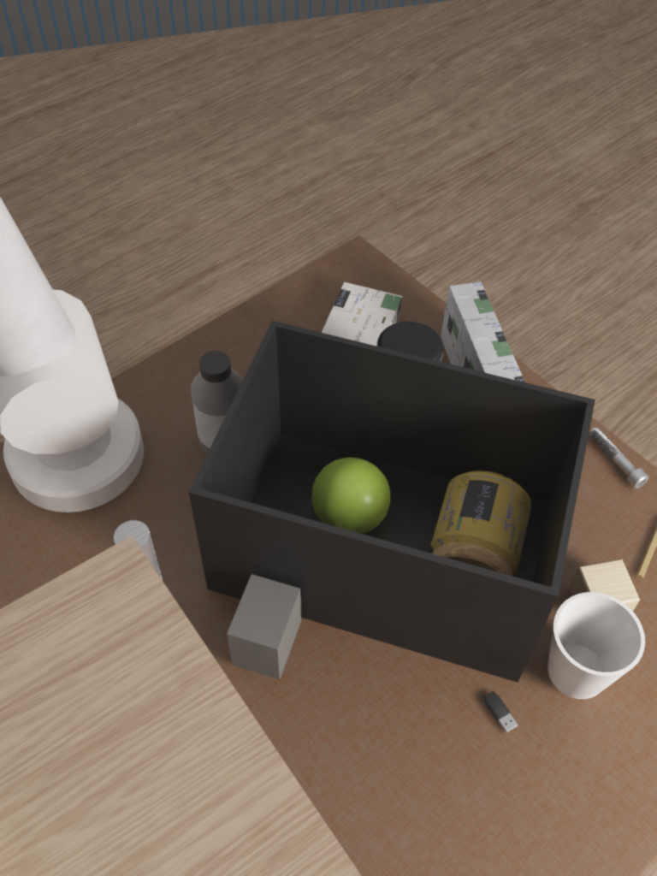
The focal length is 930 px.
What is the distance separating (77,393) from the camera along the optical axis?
820 mm

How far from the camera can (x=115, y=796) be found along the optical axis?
39.3 cm

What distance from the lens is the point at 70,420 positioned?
844mm

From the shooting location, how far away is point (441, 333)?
1.080m

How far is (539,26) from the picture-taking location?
10.086ft

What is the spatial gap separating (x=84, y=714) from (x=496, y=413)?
541mm

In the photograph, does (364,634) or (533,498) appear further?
(533,498)

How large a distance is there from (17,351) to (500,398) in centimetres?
42.1

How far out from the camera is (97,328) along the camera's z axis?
2.250 metres

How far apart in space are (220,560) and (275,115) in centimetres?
220.4

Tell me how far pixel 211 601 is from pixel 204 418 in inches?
7.13

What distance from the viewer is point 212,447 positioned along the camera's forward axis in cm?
78.1

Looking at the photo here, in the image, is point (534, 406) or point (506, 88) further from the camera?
point (506, 88)

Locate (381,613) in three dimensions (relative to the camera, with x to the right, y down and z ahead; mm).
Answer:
(47, 154, 817)

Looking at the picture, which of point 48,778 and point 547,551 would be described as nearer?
point 48,778

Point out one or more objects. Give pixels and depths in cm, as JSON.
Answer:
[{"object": "box", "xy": [362, 313], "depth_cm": 107.3}, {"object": "block", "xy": [264, 626], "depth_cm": 79.8}]

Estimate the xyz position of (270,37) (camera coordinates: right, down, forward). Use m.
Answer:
(-0.186, -1.292, 3.015)

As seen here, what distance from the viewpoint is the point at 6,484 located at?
95.9 centimetres
